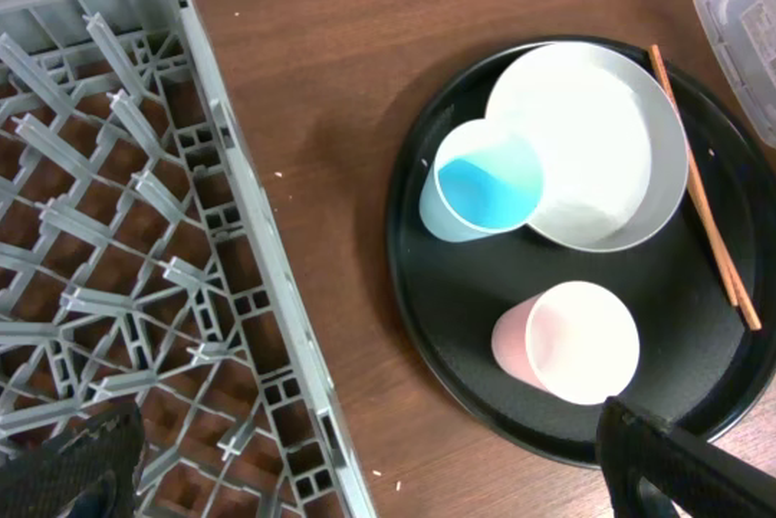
Q: End effector frame, image vertical: up or down toward the grey rack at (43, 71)?
A: up
Q: Along the direction of approach, how far does the grey rack lie ahead of the tips?
A: about 10in
Q: How far ahead of the fingertips, in the direction they point, is the light-blue cup?
A: about 11in
Q: How far are the gripper fingertips from the round tray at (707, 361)?
A: about 16in
